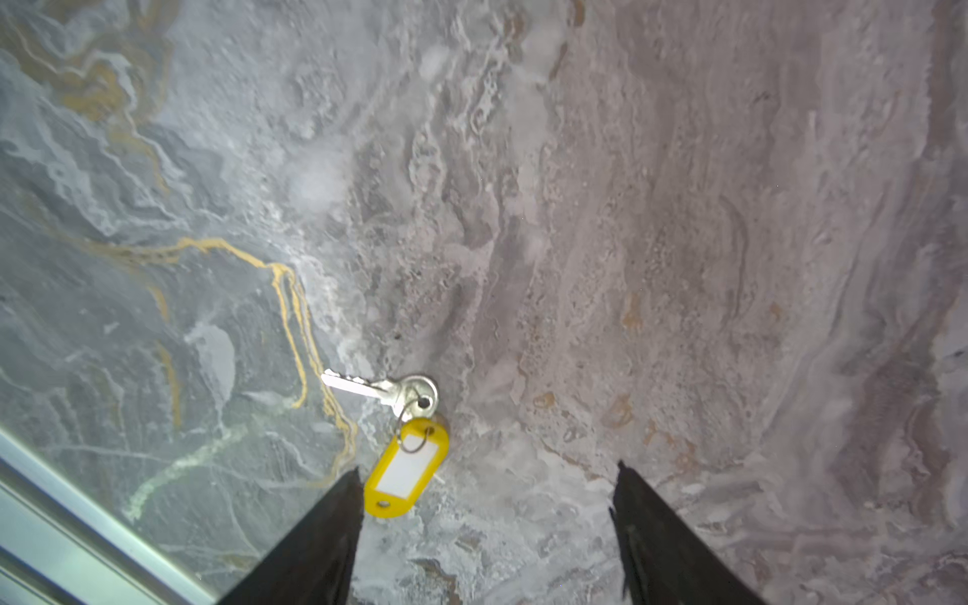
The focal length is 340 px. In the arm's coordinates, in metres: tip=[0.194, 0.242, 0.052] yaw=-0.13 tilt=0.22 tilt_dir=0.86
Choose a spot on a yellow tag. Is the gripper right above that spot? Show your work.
Yellow tag: at (401, 475)
Where the gripper would land: (469, 399)
Offset right in the picture ≈ -0.028 m
Offset up in the picture ≈ -0.029 m
Picture right, in the arm's axes = (cos(yaw), sin(yaw)) = (cos(-0.13), sin(-0.13)) = (0.992, -0.130)
Picture up, in the arm's axes = (-sin(yaw), cos(yaw)) = (0.130, 0.992)
Move = offset right × picture right + offset up × picture up = -0.028 × (0.992, -0.130) + (-0.029) × (0.130, 0.992) = (-0.032, -0.025) m
Target = tip + move = (0.194, 0.242) + (-0.032, -0.025) = (0.162, 0.217) m
Distance to move = √((-0.032)² + (-0.025)²) = 0.041 m
Lined up (within 0.02 m)? 0.041 ≥ 0.02, so no
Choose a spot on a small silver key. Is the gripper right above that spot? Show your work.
Small silver key: at (408, 396)
Where the gripper would land: (469, 399)
Offset right in the picture ≈ -0.024 m
Offset up in the picture ≈ 0.003 m
Picture right, in the arm's axes = (cos(yaw), sin(yaw)) = (cos(-0.13), sin(-0.13)) = (0.992, -0.130)
Picture up, in the arm's axes = (-sin(yaw), cos(yaw)) = (0.130, 0.992)
Move = offset right × picture right + offset up × picture up = -0.024 × (0.992, -0.130) + 0.003 × (0.130, 0.992) = (-0.023, 0.006) m
Target = tip + move = (0.194, 0.242) + (-0.023, 0.006) = (0.171, 0.248) m
Distance to move = √((-0.023)² + 0.006²) = 0.024 m
Lined up (within 0.02 m)? 0.024 ≥ 0.02, so no
